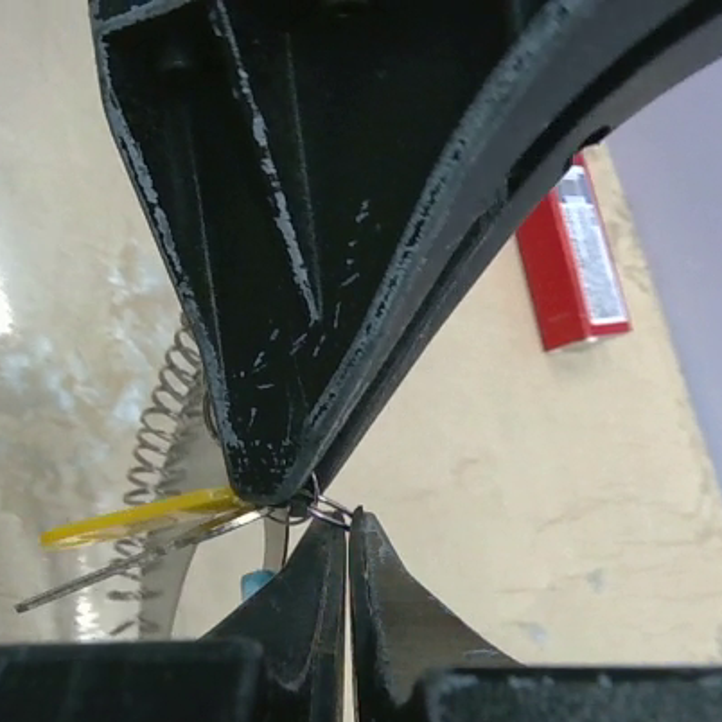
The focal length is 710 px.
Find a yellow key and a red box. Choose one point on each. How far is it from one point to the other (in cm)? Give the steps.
Yellow key: pixel (205, 503), depth ≈ 14.2 cm
Red box: pixel (564, 250), depth ≈ 49.5 cm
Difference in the image plane ≈ 23.1 cm
Depth difference = 49.5 - 14.2 = 35.3 cm
Total distance = √(difference in the image plane² + depth difference²) = √(23.1² + 35.3²) = 42.2 cm
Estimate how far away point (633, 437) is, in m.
0.556
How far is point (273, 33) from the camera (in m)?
0.100
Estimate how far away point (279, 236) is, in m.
0.109
